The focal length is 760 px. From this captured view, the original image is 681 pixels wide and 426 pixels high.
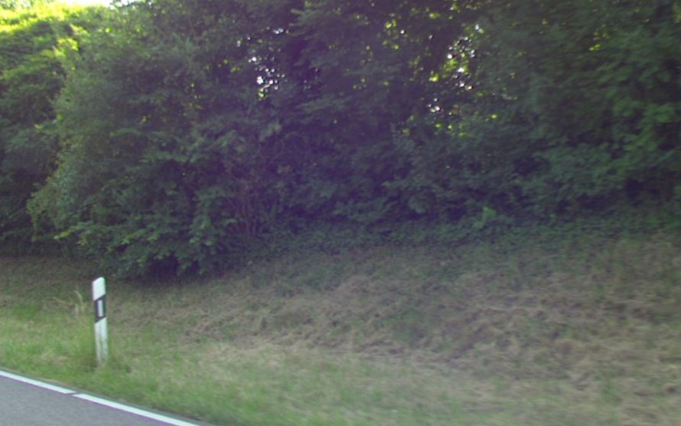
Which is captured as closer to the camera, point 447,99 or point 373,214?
point 447,99

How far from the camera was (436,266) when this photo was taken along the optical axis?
11.2 meters

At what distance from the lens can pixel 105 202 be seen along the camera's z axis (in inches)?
570

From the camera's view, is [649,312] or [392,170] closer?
[649,312]

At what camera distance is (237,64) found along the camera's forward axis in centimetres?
1471

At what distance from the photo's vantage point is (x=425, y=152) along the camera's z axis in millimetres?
11937

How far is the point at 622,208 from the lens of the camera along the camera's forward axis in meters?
10.1

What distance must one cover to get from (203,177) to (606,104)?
23.9 feet

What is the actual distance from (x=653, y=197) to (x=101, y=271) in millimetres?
10703

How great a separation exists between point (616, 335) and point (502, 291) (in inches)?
66.2

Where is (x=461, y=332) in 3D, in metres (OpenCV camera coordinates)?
(1.46, 1.41, 9.37)

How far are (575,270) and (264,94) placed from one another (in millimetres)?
6181

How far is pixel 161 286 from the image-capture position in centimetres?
1419

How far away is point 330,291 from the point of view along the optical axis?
1156 centimetres

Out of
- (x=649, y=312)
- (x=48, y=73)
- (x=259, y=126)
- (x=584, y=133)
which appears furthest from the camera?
(x=48, y=73)

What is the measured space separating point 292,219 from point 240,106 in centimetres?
222

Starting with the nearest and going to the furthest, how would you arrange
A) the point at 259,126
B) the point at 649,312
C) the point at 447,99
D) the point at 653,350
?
1. the point at 653,350
2. the point at 649,312
3. the point at 447,99
4. the point at 259,126

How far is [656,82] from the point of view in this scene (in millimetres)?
10043

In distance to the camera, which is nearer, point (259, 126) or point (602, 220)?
point (602, 220)

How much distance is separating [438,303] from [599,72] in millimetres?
3604

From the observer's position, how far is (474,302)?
9951 mm

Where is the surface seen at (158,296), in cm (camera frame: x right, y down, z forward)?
(-330, 147, 1365)

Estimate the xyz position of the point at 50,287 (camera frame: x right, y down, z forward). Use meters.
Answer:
(-6.40, 1.59, 16.51)
